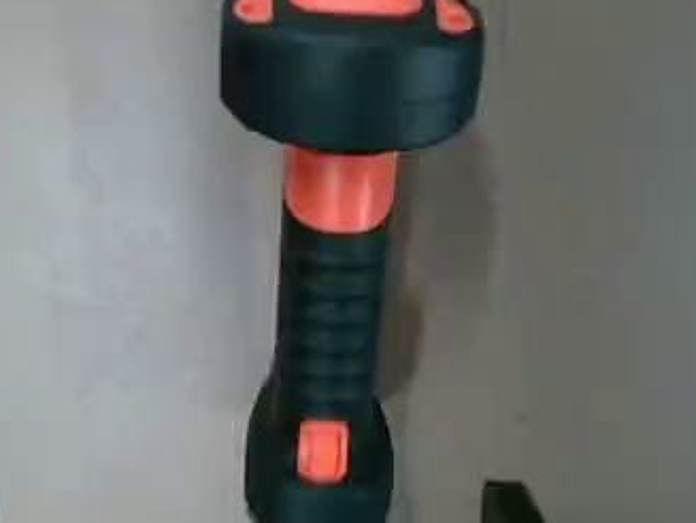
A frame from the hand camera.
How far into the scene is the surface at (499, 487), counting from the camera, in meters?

0.154 meters

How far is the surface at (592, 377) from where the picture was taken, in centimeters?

34.9 centimeters

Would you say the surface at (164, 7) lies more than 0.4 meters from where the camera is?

No

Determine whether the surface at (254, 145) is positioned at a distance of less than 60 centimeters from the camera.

Yes

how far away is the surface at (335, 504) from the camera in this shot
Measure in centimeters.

26.6 centimeters

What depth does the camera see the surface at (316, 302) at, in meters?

0.254 meters

